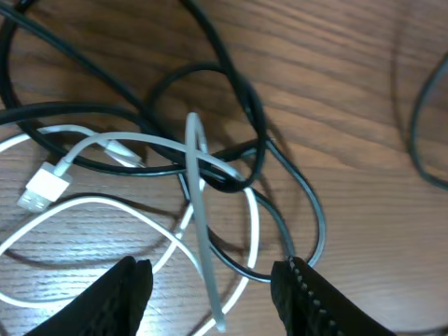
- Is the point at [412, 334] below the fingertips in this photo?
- Yes.
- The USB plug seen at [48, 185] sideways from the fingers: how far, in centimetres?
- That's 7.2 centimetres left.
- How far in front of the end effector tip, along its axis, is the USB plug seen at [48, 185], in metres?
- It's 0.046 metres.
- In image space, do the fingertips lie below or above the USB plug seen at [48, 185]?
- In the picture, the fingertips are below the USB plug seen at [48, 185].
